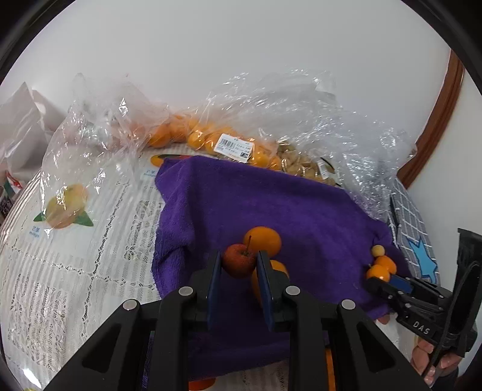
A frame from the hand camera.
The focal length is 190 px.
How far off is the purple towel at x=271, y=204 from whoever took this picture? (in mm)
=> Approx. 244 millimetres
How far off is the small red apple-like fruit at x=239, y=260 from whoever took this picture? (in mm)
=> Approx. 113 millimetres
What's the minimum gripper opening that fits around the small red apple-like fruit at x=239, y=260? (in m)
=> Approx. 0.023 metres
